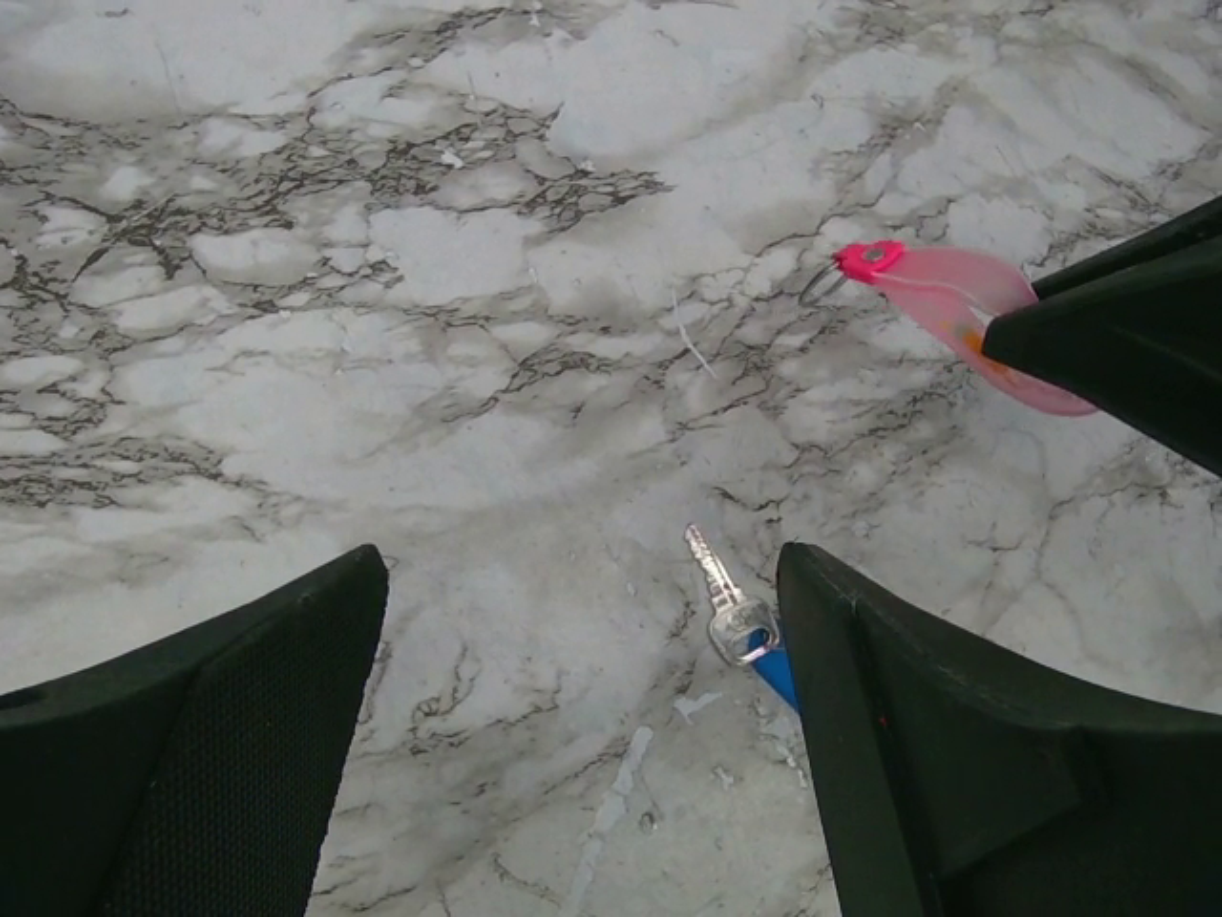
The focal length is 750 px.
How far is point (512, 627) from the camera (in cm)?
24.5
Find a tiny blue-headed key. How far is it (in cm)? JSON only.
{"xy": [745, 629], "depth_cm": 26.6}
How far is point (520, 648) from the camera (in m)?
0.244
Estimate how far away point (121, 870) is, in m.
0.068
